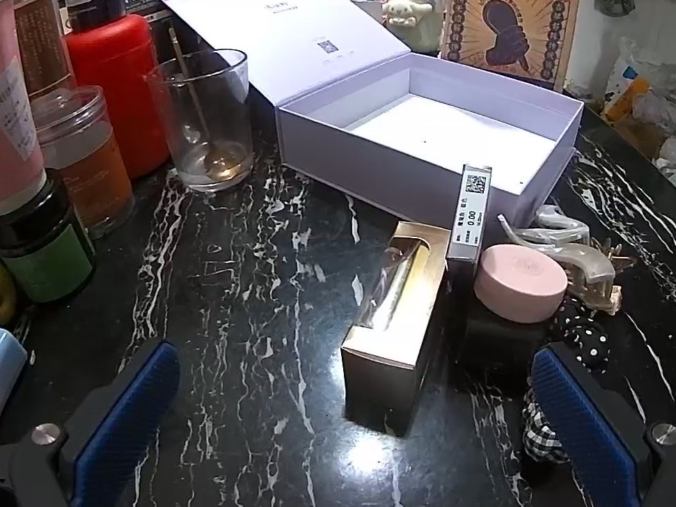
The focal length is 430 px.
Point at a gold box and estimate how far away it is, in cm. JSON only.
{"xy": [394, 317], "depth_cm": 20.4}
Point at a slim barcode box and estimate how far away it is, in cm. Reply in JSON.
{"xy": [472, 214], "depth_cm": 19.6}
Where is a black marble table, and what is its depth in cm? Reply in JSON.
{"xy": [250, 289], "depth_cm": 27.7}
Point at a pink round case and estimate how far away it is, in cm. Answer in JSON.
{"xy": [522, 283], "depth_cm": 19.9}
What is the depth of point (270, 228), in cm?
32.7
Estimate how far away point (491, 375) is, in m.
0.222
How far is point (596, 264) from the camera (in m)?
0.199
